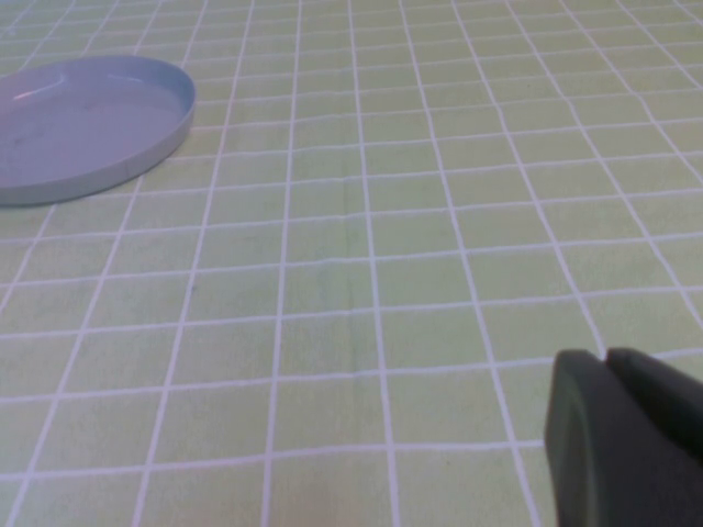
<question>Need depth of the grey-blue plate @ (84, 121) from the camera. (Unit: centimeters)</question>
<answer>About 51.8 centimeters.</answer>
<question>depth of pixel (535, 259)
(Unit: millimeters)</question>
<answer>357 millimeters.</answer>
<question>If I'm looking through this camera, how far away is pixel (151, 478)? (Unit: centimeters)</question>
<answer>Looks like 27.2 centimeters.</answer>
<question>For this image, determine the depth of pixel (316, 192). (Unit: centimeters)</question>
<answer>Around 42.2 centimeters.</answer>
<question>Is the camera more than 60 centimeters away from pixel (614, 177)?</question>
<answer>No.</answer>
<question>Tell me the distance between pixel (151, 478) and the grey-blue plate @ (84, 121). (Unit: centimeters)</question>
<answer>Roughly 34.2 centimeters.</answer>
